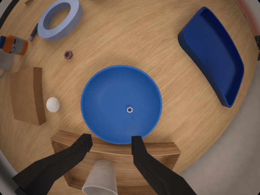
- camera-to-box at pixel (28,96) distance: 14 cm.
- camera range to the bowl at pixel (114,101): 18 cm.
- camera range to the ball at pixel (53,105): 15 cm.
- the box at pixel (28,96) / the nut at pixel (129,111) distance: 23 cm.
